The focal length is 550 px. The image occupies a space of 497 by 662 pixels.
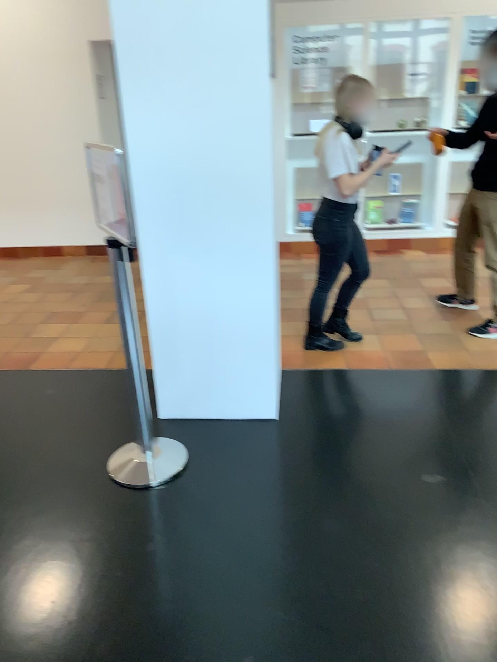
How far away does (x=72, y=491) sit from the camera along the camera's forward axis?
232 cm

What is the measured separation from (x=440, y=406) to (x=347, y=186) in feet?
4.16

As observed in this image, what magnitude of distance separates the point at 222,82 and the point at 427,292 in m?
2.88

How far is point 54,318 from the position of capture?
4.31 m

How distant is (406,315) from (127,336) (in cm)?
244

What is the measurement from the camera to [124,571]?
1.90 meters

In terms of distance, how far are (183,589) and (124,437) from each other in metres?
1.01

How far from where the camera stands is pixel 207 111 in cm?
225

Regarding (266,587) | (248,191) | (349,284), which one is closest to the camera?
(266,587)

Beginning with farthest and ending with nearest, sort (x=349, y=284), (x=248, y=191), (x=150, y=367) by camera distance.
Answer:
(x=349, y=284), (x=150, y=367), (x=248, y=191)

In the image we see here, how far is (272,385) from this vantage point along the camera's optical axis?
9.02 ft

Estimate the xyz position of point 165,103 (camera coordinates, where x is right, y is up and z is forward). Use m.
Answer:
(-0.33, 0.90, 2.25)

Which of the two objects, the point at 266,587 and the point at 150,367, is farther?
the point at 150,367

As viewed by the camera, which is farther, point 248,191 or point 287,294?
point 287,294

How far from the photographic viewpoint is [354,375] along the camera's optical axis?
3230mm

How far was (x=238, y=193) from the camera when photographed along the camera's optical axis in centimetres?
237

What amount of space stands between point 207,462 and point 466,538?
3.60 ft

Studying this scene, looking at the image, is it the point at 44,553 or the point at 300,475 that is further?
the point at 300,475

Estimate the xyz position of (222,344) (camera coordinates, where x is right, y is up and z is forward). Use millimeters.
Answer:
(-119, -97, 2643)

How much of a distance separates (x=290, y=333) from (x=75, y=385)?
147cm

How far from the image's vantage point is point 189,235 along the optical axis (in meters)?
2.46

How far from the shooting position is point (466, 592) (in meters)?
1.78

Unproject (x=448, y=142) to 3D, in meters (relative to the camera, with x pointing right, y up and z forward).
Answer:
(1.29, 1.17, 3.54)
